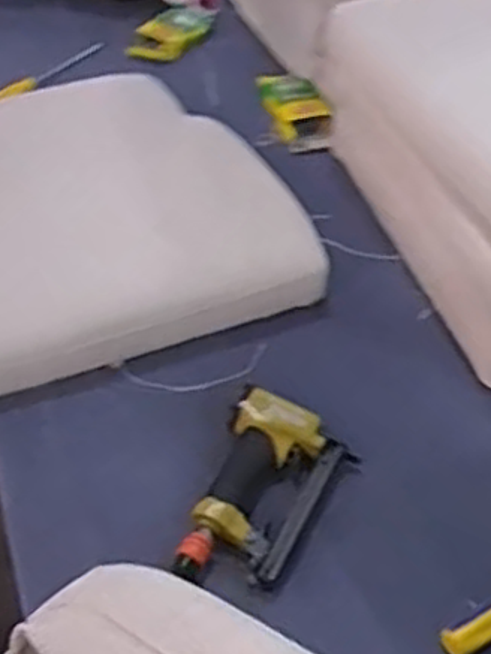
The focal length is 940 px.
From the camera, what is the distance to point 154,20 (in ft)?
5.494

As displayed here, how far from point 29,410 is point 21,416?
0.011 m

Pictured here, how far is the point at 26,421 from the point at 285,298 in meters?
0.345

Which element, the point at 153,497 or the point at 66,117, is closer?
the point at 153,497

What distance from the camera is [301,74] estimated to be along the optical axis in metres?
1.478

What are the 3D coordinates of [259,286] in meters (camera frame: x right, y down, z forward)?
(0.017, -0.049, 1.148)

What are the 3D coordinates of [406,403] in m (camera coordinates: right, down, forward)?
(0.182, 0.086, 1.089)

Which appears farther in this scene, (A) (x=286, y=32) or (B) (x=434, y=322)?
(A) (x=286, y=32)

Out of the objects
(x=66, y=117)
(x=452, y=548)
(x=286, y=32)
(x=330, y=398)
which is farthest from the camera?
(x=286, y=32)

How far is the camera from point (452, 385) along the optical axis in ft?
3.641

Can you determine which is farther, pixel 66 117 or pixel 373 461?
pixel 66 117

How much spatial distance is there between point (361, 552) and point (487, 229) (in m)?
0.374

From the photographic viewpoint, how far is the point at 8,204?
3.840 feet

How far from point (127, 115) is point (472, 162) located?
0.485 meters

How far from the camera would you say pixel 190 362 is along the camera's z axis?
3.642 ft

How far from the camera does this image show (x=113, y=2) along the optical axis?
1762 millimetres

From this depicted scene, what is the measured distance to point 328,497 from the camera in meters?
1.006

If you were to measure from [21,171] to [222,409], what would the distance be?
0.421m

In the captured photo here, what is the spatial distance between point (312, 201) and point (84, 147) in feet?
1.040

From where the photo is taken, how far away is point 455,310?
1.168m

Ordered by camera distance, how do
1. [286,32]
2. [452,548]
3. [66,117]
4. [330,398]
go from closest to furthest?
[452,548]
[330,398]
[66,117]
[286,32]

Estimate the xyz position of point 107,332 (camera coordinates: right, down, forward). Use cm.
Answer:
(-16.4, 0.7, 110.2)

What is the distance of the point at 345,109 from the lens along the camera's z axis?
1393 millimetres
